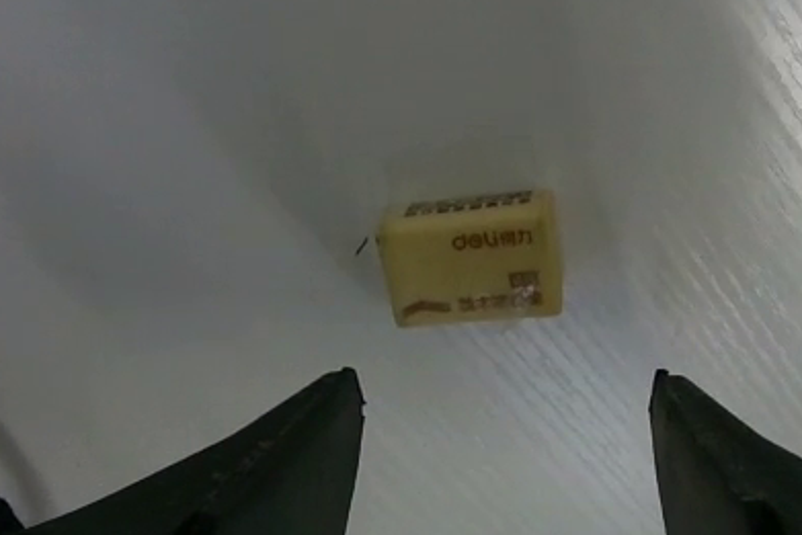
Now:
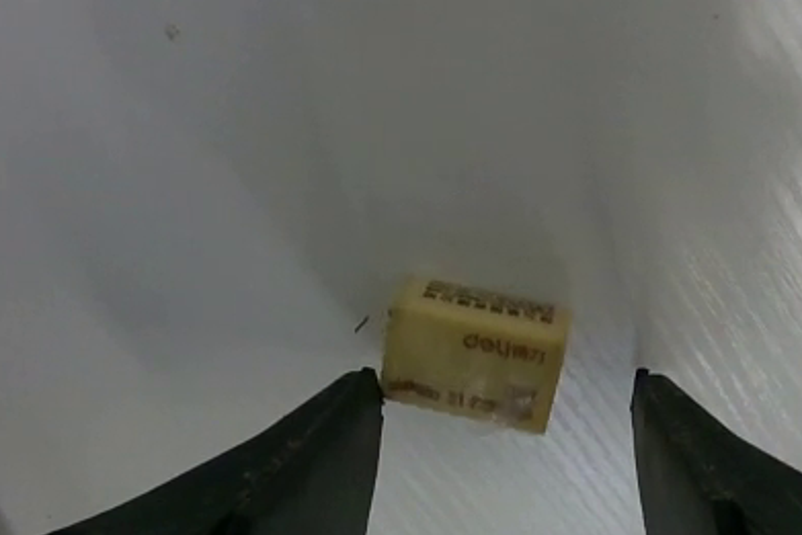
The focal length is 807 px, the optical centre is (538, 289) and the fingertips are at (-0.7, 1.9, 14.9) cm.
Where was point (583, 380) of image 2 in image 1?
[581, 285]
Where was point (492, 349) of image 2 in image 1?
[481, 244]
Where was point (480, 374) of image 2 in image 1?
[479, 274]
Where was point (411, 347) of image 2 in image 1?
[405, 270]
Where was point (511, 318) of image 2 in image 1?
[491, 210]
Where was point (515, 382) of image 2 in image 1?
[515, 269]
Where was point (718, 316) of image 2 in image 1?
[708, 210]
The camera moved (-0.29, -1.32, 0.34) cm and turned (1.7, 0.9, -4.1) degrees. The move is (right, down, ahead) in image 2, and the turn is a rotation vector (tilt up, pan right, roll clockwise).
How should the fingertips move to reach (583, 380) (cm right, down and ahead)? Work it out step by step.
In image 1: (581, 285)
Lens distortion: small
With the camera's turn undone = (581, 285) rotated by (-1.7, -0.9, 4.1) degrees = (568, 312)
Shift in y = 312 − 380 = -68 px
Pixels from centre = 312 − 289 = 23 px
Depth = (focal length × move down − pixels from centre × move ahead) ÷ shift = (807 × (-1.32) − 23 × 0.34) ÷ (-68) = (-1065.24 − 7.82) ÷ (-68) = -1073.06 ÷ (-68) = 15.8 cm
Right of the camera = (x − centre x) × depth ÷ focal length = (583 − 538) × 15.8 ÷ 807 = 0.9 cm
Down from the camera = (y − centre y) × depth ÷ focal length = (380 − 289) × 15.8 ÷ 807 = 1.8 cm
From the fingertips = (right, down, depth) − fingertips = (0.9, 1.8, 15.8) − (-0.7, 1.9, 14.9) = (1.6, -0.1, 0.9) cm
Between the fingers? maybe
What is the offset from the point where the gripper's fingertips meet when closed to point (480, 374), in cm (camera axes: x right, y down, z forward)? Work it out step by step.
In image 1: (479, 274)
Lens distortion: small
With the camera's turn undone = (479, 274) rotated by (-1.7, -0.9, 4.1) degrees = (467, 293)
Shift in y = 293 − 374 = -81 px
Pixels from centre = 293 − 289 = 4 px
Depth = (focal length × move down − pixels from centre × move ahead) ÷ shift = (807 × (-1.32) − 4 × 0.34) ÷ (-81) = (-1065.24 − 1.36) ÷ (-81) = -1066.6 ÷ (-81) = 13.2 cm
Right of the camera = (x − centre x) × depth ÷ focal length = (480 − 538) × 13.2 ÷ 807 = -0.9 cm
Down from the camera = (y − centre y) × depth ÷ focal length = (374 − 289) × 13.2 ÷ 807 = 1.4 cm
From the fingertips = (right, down, depth) − fingertips = (-0.9, 1.4, 13.2) − (-0.7, 1.9, 14.9) = (-0.2, -0.5, -1.7) cm
Between the fingers? maybe
